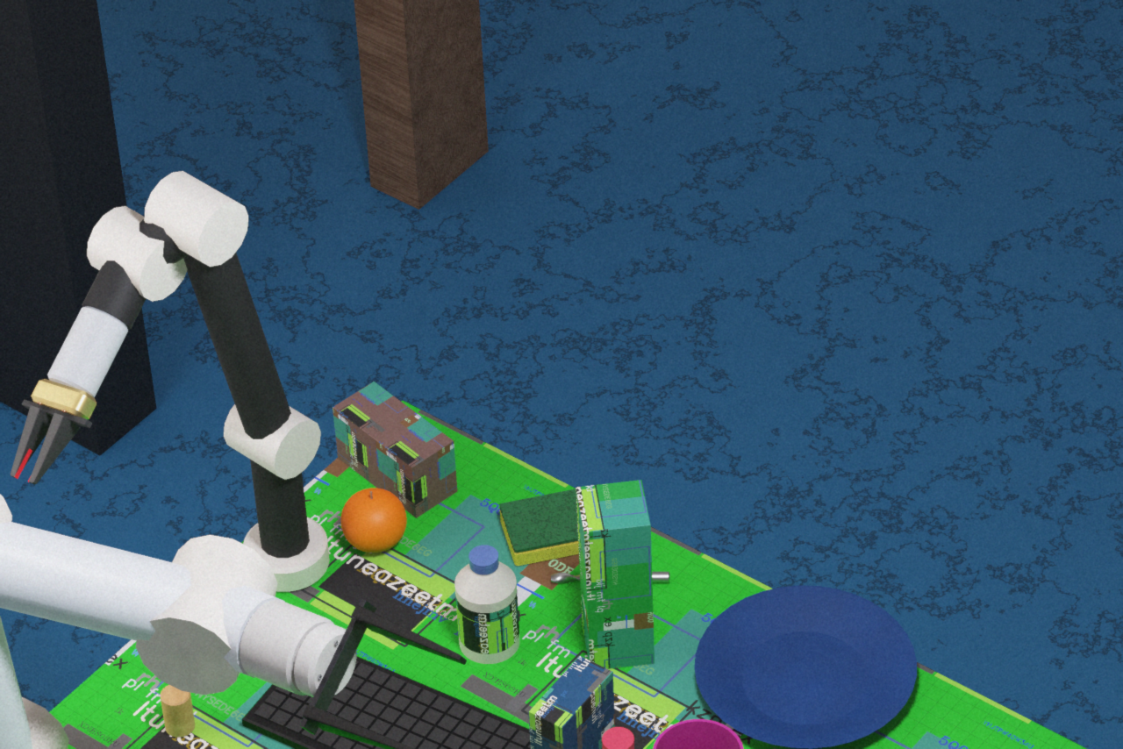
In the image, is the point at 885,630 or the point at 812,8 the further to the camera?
the point at 812,8

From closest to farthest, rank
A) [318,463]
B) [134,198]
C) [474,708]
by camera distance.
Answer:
[474,708] < [318,463] < [134,198]

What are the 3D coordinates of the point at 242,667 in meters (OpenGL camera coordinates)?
(-0.291, -0.268, -3.488)

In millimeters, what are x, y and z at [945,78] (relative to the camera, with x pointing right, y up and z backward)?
(581, 448, -5781)

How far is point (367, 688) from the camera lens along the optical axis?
388.2cm

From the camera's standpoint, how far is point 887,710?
3833mm

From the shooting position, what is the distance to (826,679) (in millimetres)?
3887

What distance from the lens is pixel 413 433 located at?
160.25 inches

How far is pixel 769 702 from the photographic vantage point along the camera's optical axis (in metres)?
3.866

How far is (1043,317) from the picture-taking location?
5.376m

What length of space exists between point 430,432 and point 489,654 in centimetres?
28.1

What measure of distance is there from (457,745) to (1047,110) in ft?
7.232

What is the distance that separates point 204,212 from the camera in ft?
11.855

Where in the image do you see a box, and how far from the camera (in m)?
(616, 574), 3.821 m

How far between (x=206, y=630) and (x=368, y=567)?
0.578 meters

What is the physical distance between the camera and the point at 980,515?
16.705 feet

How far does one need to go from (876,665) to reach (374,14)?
1.797m

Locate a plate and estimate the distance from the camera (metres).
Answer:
(805, 666), 3.901 metres
